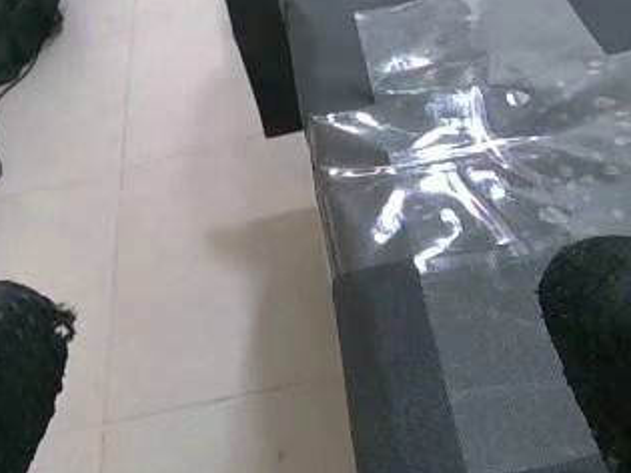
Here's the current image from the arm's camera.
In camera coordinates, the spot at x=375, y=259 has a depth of 175 mm.
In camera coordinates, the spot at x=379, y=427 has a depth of 146 mm.
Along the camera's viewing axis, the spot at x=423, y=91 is 217 mm out.
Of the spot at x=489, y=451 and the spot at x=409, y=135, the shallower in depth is the spot at x=489, y=451.
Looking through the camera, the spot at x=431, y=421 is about 142 mm away.
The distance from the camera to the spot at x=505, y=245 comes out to 169 mm.
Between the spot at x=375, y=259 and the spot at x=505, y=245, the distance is 27 mm.
